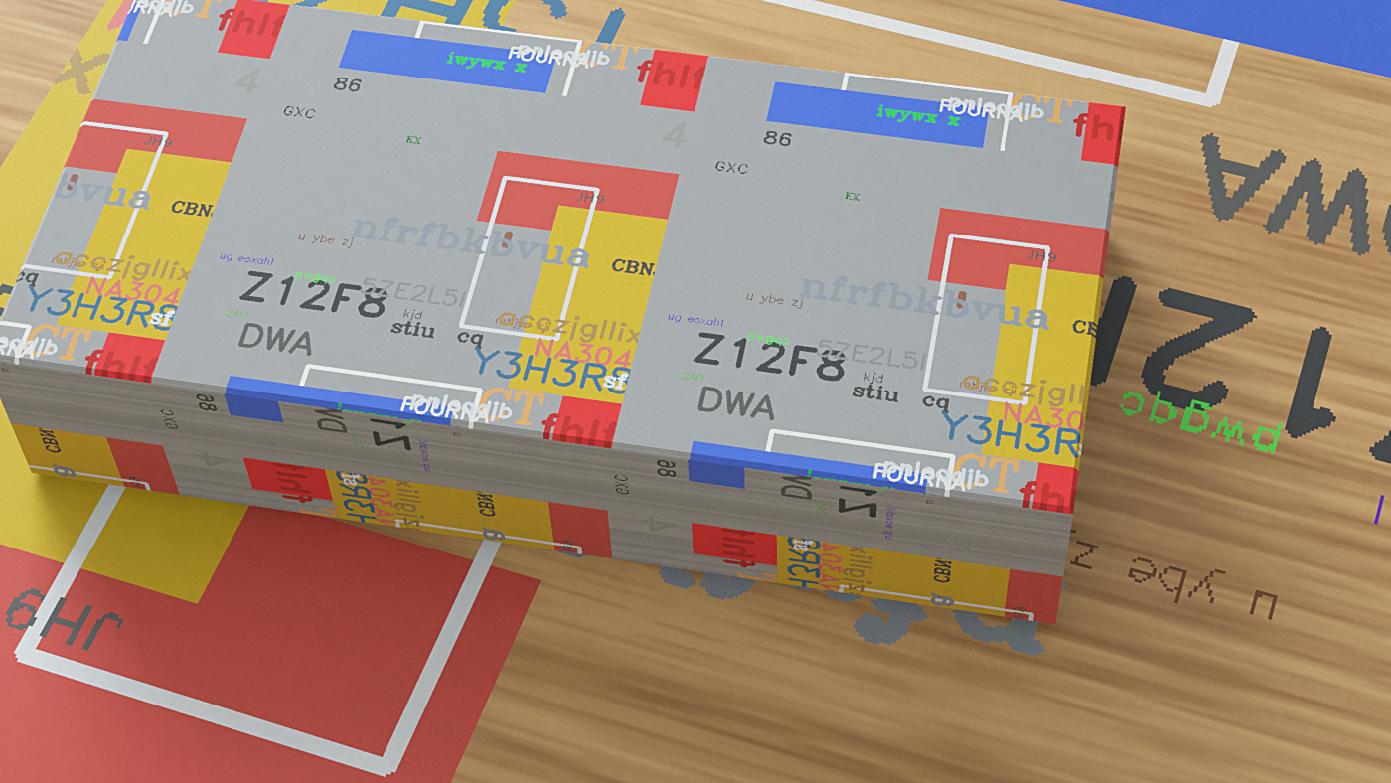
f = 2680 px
**Give me the depth of the surface at (1057, 347). I need it in centimetres.**
43.2 cm

**So how far away from us is the box at (575, 299) in this picture? I need it in centimetres.**
44.1 cm

**What is the depth value of the surface at (1070, 279)? I need it in centimetres.**
44.0 cm

**What's the length of the vector from the box at (575, 299) to the surface at (1070, 279)? I need it in centimetres.**
8.1 cm

**How far is the surface at (701, 758) located from the surface at (1057, 347)? I need it in centimetres.**
8.8 cm

**How much distance lies between the surface at (463, 363) and the surface at (213, 182), point to point? I need it in centimetres.**
5.9 cm

**If you measured straight from the surface at (961, 263) to the surface at (616, 308) with a ruler, what would you get? I need it in centimetres.**
5.7 cm

**Estimate the camera's range to the surface at (616, 308). I need it in centimetres.**
43.9 cm

